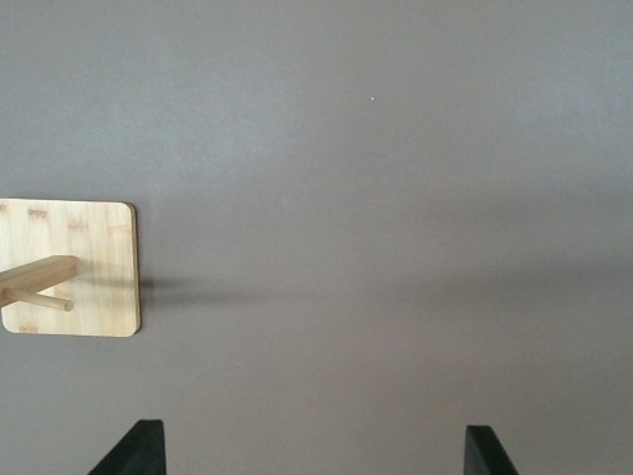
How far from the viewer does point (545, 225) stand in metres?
0.577

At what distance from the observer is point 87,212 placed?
59.8cm

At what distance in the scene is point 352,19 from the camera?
56.0 cm

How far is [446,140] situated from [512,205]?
108 mm

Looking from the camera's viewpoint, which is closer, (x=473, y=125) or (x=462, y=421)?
(x=473, y=125)

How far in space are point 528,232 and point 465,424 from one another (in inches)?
9.84

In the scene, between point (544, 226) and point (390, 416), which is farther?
point (390, 416)

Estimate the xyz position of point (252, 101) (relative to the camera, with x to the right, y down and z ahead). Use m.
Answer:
(-0.071, -0.150, 0.579)

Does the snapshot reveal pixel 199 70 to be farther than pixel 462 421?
No

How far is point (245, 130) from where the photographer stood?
0.584 meters

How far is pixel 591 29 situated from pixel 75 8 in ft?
1.841

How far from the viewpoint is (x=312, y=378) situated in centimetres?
62.0

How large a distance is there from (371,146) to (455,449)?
1.276 ft

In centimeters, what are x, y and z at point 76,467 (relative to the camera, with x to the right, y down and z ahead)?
(-30.7, 29.6, 65.6)

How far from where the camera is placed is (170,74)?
581 mm

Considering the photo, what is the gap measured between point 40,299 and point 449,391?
45.7cm

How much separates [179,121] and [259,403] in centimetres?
34.8

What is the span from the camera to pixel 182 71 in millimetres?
579

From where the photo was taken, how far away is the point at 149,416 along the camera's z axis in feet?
2.101

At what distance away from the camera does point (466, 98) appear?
1.850ft

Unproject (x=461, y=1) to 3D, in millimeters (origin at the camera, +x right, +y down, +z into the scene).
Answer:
(156, -254, 550)
